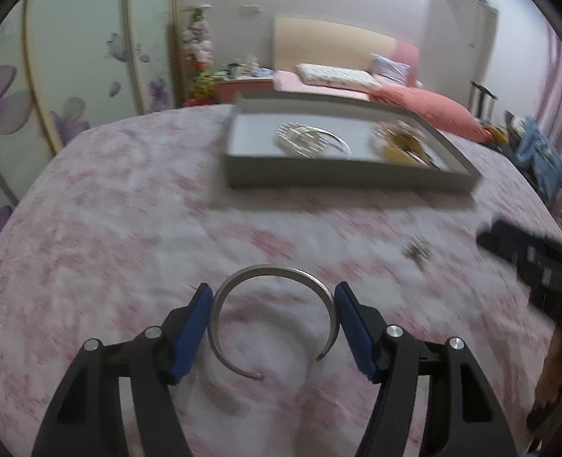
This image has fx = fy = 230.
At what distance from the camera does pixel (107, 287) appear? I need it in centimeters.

12.9 cm.

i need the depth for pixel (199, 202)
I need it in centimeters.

19.1 cm.

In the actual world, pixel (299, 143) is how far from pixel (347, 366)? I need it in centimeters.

23.4 cm.

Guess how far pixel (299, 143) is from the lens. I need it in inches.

10.2 in.

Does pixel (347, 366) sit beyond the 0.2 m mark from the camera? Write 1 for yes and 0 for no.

0

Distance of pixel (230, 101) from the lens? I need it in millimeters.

1669 mm.

